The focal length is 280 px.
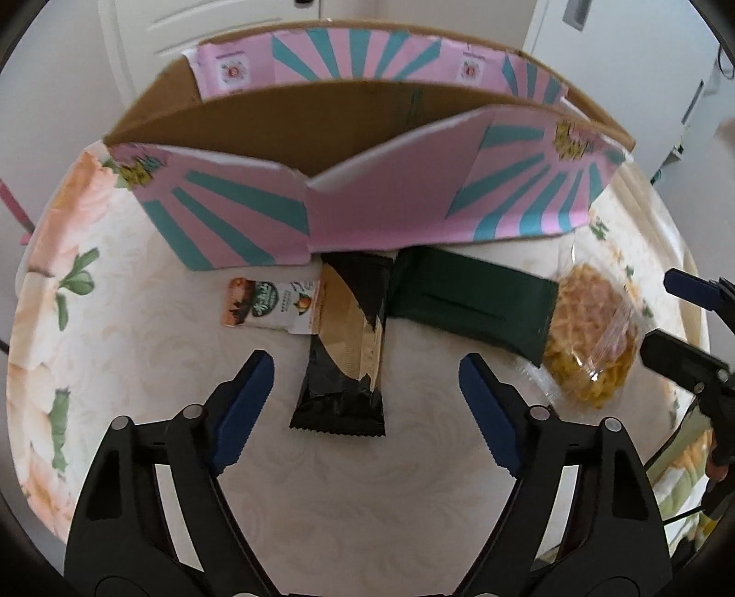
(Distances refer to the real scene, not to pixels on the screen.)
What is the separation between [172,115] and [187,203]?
1.80 inches

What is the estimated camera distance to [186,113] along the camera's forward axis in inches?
2.76

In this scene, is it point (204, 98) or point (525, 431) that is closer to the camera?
point (525, 431)

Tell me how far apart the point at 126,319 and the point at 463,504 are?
0.719ft

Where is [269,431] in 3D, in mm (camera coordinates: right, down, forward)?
(-46, 70, 113)

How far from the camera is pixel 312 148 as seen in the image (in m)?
0.097

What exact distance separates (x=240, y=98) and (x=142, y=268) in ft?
0.480

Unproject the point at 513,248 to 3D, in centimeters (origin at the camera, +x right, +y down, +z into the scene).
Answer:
(10.0, -2.2, 17.7)

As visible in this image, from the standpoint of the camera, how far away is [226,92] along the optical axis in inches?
7.33

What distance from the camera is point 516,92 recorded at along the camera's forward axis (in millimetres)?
220

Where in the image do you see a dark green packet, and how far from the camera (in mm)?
(469,302), 139 mm

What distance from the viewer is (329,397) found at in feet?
0.383

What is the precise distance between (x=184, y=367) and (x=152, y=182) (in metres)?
0.094

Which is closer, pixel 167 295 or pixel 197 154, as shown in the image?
pixel 197 154

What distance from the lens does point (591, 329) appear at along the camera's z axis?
0.405ft

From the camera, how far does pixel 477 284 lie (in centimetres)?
14.4

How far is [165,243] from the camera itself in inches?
6.34
